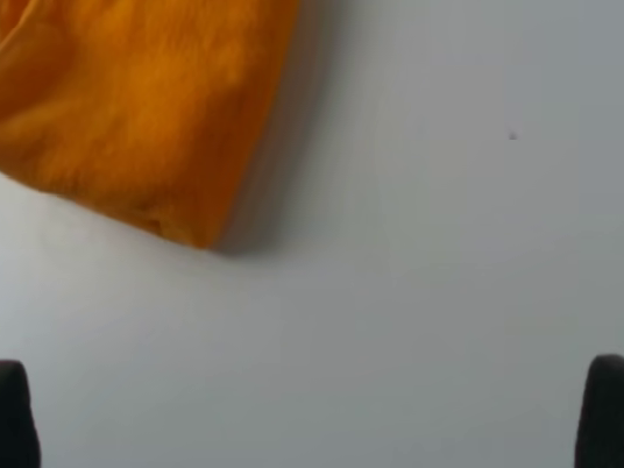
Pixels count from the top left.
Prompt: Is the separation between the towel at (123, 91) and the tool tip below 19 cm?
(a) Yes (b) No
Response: b

